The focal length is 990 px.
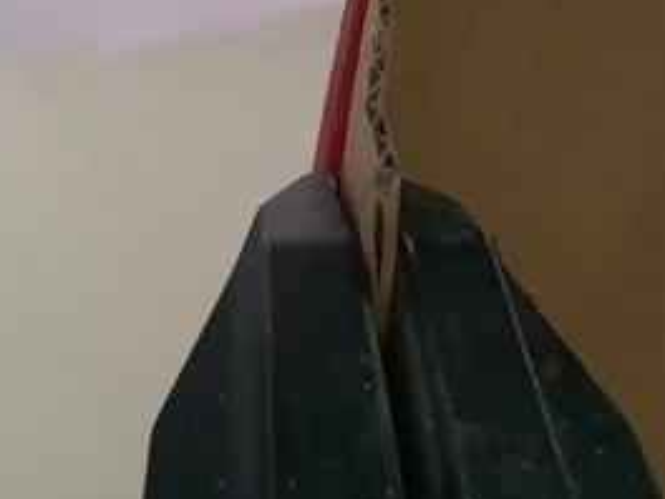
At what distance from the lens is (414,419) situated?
0.220ft

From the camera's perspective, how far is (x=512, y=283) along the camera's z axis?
75 millimetres

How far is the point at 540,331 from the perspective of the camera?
0.072 metres

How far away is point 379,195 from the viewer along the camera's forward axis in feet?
0.260

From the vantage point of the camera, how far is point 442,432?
65 mm

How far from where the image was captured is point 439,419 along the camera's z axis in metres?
0.065

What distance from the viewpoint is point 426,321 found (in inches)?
2.78
